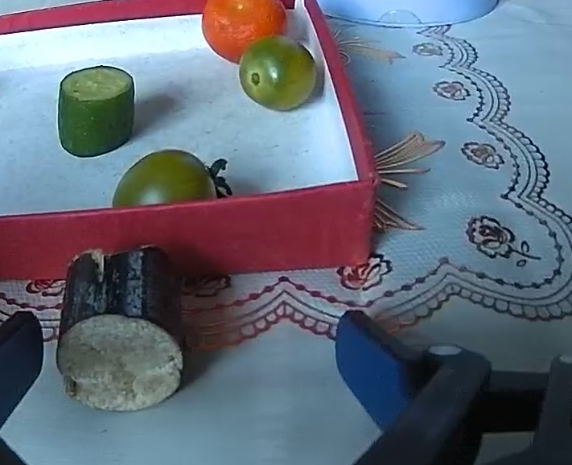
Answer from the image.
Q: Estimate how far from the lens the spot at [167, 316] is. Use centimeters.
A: 14.7 cm.
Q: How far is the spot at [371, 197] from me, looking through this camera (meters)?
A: 0.174 m.
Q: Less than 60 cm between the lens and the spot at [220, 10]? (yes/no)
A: Yes.
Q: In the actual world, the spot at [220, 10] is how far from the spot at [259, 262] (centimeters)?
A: 15.8 cm.
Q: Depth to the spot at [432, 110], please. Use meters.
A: 0.263 m.
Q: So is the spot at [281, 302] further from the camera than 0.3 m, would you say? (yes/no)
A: No.
